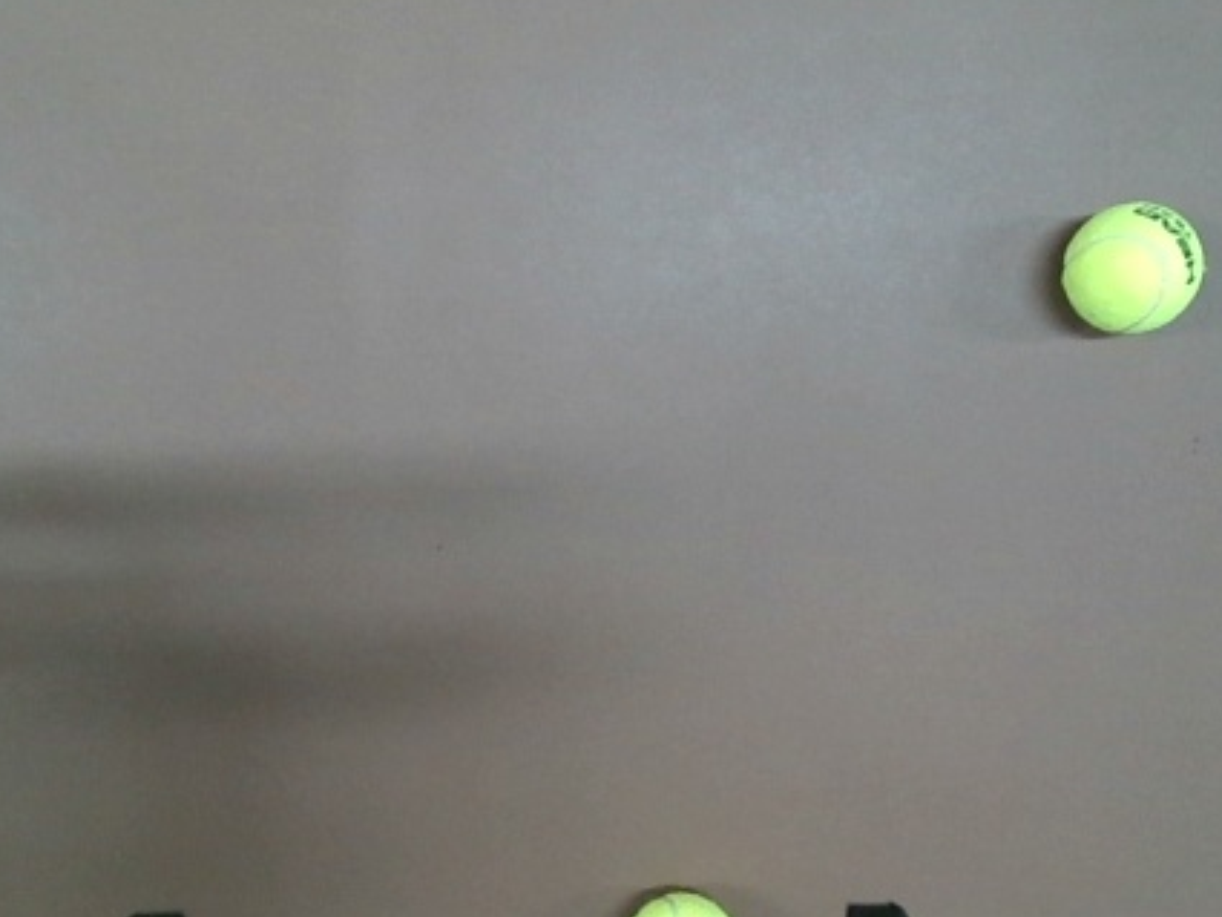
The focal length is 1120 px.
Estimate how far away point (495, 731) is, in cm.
65.5
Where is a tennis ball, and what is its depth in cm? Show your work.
Location: (1134, 277)
Edge pixels: (1132, 202), (1132, 332)
Span in the image = 332 - 202 = 130 px
Actual span ≈ 6.4 cm
Distance = focal length × actual span / span in the image = 1120 × 6.4 / 130 = 55.1 cm
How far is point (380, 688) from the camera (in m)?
0.651
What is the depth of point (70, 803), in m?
0.667
